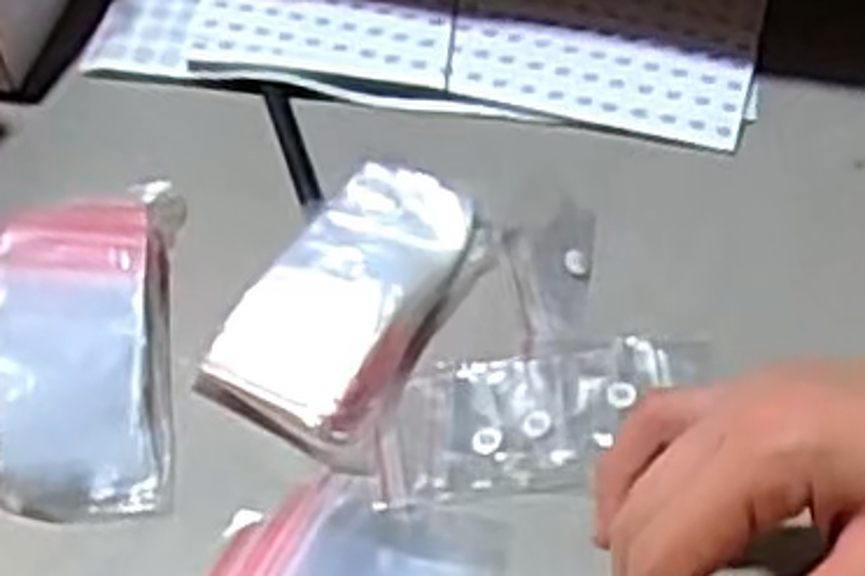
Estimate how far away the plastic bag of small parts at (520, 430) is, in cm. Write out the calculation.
Endpoints: (385, 418), (704, 376)
Real size: about 11.5 cm
Size in pixels = sqrt((704 - 385)^2 + (418 - 376)^2) = 322 px
Focal length: about 1440 px
Depth = focal length * real size / size in pixels = 1440 * 11.5 / 322 = 51.4 cm
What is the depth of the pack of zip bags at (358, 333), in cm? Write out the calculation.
Endpoints: (430, 174), (267, 431)
Real size: about 11.3 cm
Size in pixels = sqrt((430 - 267)^2 + (431 - 174)^2) = 304 px
Depth = focal length * real size / size in pixels = 1440 * 11.3 / 304 = 53.5 cm
